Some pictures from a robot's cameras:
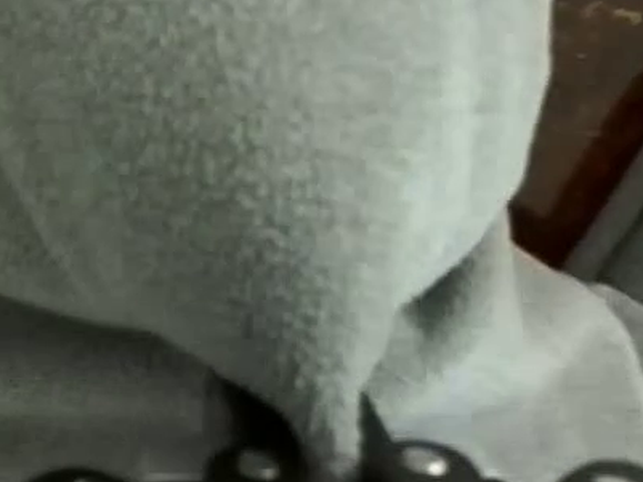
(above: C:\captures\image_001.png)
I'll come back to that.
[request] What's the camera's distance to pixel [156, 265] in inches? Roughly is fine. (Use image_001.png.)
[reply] 5 inches
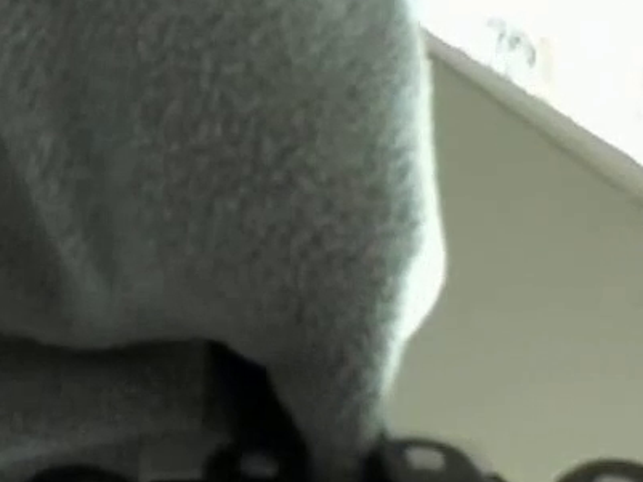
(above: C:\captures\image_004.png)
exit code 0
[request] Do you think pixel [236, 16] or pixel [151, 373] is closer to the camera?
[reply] Pixel [236, 16]
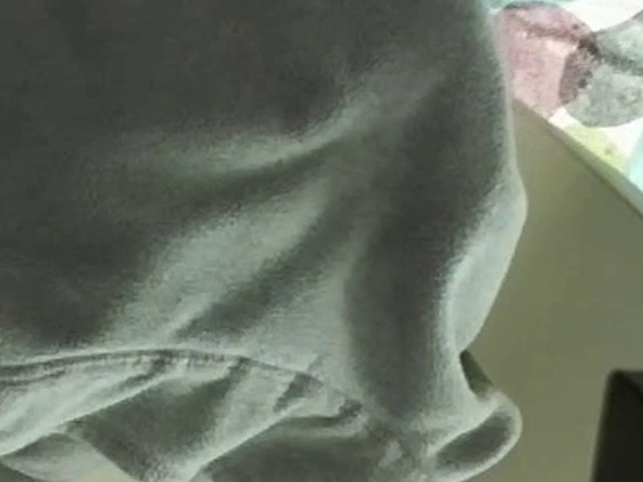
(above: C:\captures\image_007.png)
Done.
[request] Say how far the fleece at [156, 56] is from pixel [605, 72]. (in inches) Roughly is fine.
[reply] 36 inches
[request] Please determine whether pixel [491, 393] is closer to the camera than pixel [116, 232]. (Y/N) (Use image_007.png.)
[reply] N
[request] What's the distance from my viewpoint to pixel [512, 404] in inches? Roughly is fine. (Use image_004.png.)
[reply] 18 inches
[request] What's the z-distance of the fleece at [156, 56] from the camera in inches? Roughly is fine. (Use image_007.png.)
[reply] 13 inches
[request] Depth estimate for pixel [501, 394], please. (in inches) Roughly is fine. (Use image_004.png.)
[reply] 18 inches
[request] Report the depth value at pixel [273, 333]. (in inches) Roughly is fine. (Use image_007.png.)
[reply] 14 inches
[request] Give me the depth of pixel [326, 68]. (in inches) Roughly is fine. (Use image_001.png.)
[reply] 5 inches
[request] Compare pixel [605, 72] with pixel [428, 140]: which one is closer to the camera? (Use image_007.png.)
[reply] Pixel [428, 140]
